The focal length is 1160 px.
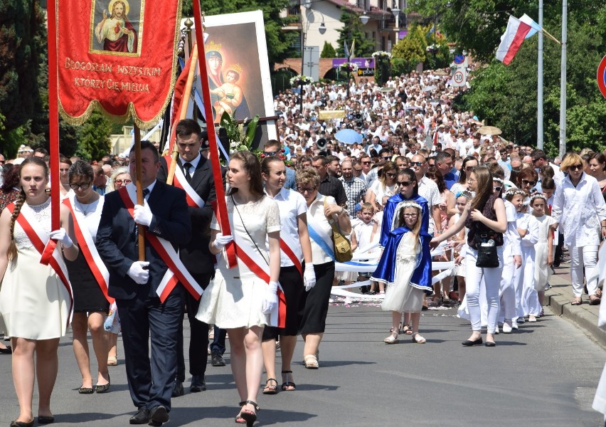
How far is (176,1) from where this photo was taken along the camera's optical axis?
7.54 m

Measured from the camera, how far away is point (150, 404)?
7.23 metres

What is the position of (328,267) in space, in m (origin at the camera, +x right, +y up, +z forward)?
(0.23, -0.47, 10.12)

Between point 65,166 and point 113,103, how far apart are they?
3.67 meters

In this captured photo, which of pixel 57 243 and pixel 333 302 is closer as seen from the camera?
pixel 57 243

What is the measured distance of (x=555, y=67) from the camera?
4275 centimetres

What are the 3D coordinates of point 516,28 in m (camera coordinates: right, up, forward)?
(6.09, 5.26, 33.16)

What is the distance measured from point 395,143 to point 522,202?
24.5 metres

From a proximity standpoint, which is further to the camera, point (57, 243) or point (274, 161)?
point (274, 161)

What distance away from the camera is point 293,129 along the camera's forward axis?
4556 centimetres

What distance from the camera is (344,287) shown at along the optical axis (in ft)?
53.5

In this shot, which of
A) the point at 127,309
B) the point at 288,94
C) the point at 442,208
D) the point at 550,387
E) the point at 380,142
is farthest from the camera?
the point at 288,94

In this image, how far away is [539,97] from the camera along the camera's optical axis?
36594 millimetres

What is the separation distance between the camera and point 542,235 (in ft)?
46.9

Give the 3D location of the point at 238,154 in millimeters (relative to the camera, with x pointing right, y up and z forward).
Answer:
(-429, 396, 7758)

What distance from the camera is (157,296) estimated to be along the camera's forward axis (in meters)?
7.32

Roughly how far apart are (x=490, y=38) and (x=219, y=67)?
35.7 metres

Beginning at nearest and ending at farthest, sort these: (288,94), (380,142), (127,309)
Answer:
(127,309)
(380,142)
(288,94)

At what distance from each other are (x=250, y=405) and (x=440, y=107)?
4613cm

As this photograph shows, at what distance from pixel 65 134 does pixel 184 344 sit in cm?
2438

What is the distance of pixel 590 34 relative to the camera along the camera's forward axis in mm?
43000

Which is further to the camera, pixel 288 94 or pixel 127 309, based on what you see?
pixel 288 94

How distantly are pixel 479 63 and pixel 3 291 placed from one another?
5810 cm
